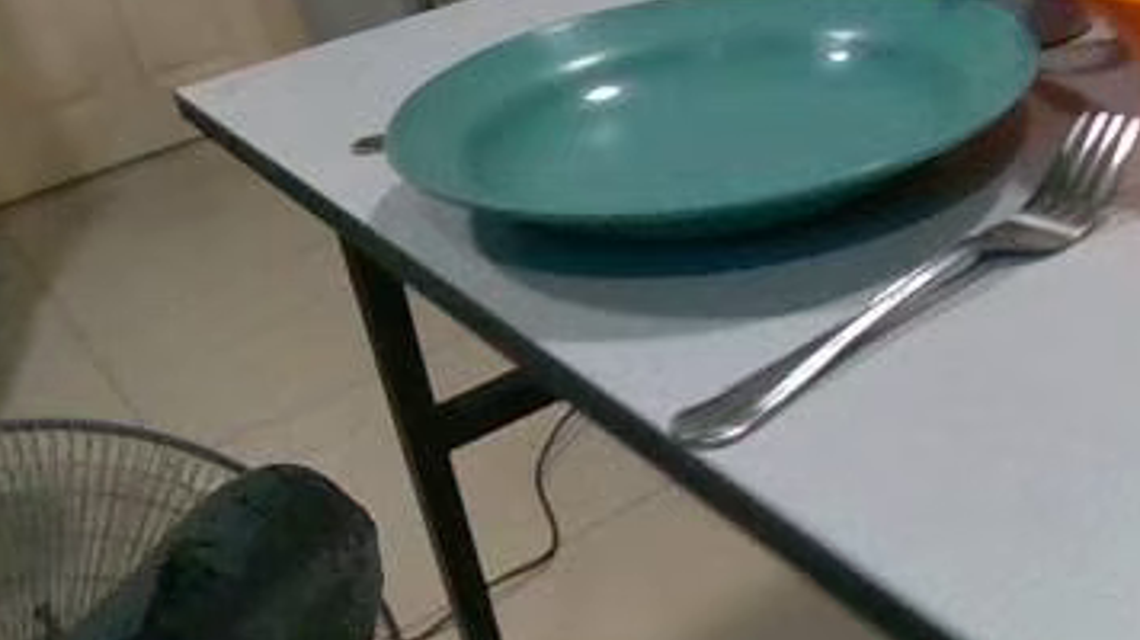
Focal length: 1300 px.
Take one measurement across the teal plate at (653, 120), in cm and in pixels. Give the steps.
Actual span ≈ 22.3 cm
Endpoints: (389, 156), (1036, 70)
Span in pixels = √((1036 − 389)² + (156 − 70)²) = 653 px
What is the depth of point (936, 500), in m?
0.305
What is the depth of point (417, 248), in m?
0.459
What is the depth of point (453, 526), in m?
0.787
